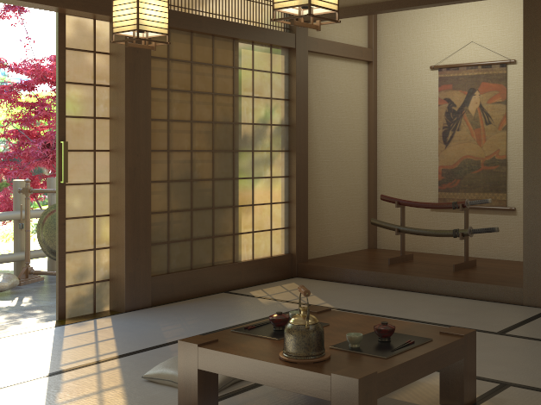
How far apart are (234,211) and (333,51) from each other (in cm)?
210

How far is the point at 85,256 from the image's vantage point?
5.91 metres

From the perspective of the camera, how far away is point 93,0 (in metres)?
5.60

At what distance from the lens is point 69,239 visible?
5.79 metres

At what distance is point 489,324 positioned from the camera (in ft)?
17.5

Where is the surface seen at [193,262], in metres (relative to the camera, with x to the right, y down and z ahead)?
(-0.64, 0.50, 6.59)

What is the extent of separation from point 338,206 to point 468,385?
4559mm

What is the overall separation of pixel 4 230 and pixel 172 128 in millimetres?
6424

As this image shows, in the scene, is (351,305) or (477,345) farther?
(351,305)

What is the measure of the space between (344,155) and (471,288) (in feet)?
7.84

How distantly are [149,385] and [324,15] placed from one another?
4.24m

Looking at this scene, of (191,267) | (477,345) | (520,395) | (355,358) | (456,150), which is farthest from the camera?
(456,150)

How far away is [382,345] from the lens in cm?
343

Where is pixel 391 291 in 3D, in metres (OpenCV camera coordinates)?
(1.05, 0.77, 6.63)

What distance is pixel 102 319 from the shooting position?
18.7ft

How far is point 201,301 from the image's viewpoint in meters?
6.32

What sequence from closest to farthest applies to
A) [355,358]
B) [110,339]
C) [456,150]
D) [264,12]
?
[355,358] < [110,339] < [264,12] < [456,150]

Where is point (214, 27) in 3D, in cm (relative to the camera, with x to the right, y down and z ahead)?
(-48, -150, 652)

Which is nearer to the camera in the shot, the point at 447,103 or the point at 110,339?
the point at 110,339

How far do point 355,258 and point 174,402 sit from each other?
4236 mm

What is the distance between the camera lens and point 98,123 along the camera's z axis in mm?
5930

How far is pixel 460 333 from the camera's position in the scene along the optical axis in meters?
3.60

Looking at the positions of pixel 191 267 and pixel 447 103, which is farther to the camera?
pixel 447 103
